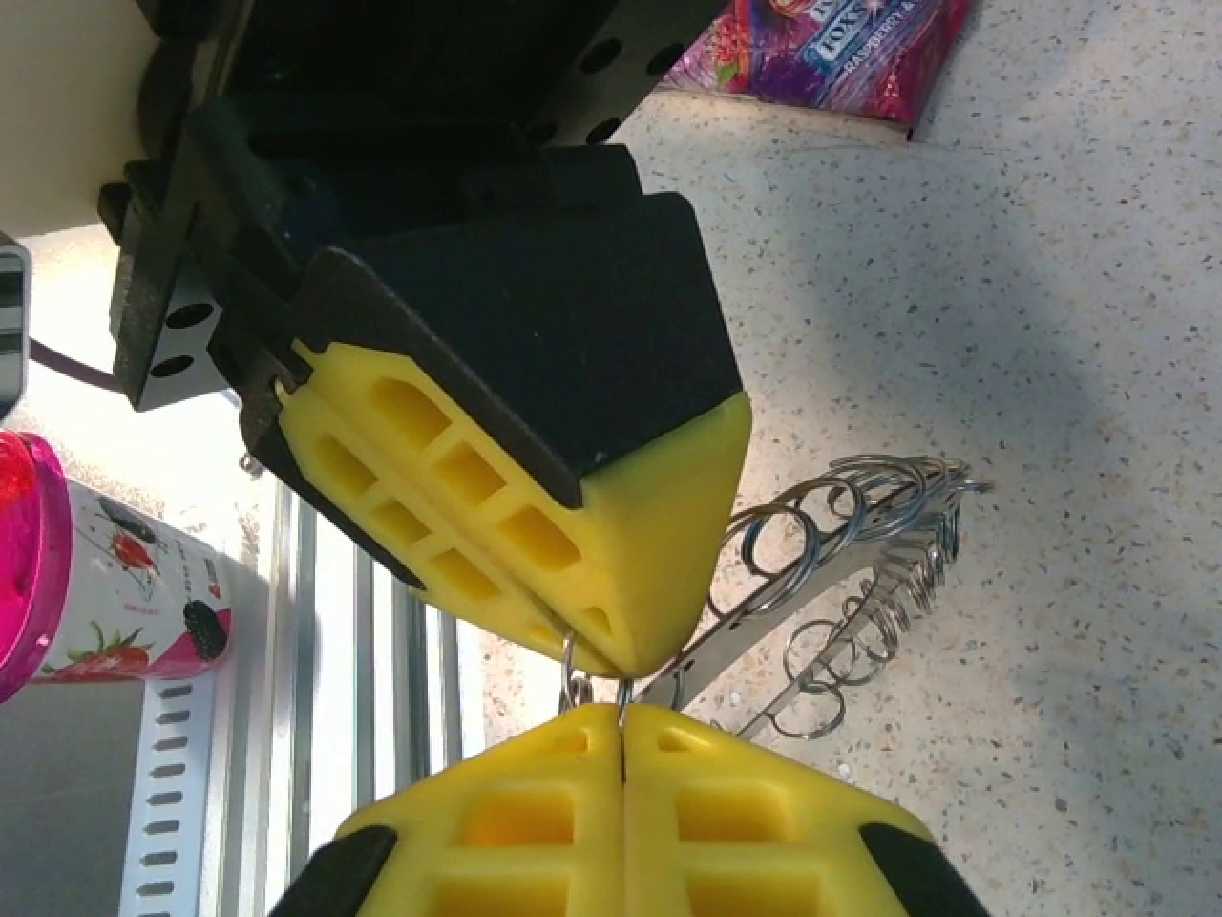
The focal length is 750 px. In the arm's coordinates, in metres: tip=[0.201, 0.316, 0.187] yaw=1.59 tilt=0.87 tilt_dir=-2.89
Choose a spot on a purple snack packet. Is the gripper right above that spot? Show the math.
Purple snack packet: at (841, 48)
Going straight down, the gripper lands at: (764, 758)
Error right in the image ~ 0.058 m
Error up in the image ~ 0.277 m
Image right, in the arm's axes = (cos(yaw), sin(yaw)) = (cos(1.59), sin(1.59)) = (-0.019, 1.000)
Image up, in the arm's axes = (-sin(yaw), cos(yaw)) = (-1.000, -0.019)
Move = error right * image right + error up * image up = 0.058 * (-0.019, 1.000) + 0.277 * (-1.000, -0.019) = (-0.278, 0.053) m
Target = tip + move = (0.201, 0.316) + (-0.278, 0.053) = (-0.077, 0.369) m
Length of the move = sqrt((-0.278)**2 + 0.053**2) = 0.283 m
Lined up (within 0.02 m)? 0.283 >= 0.02, so no
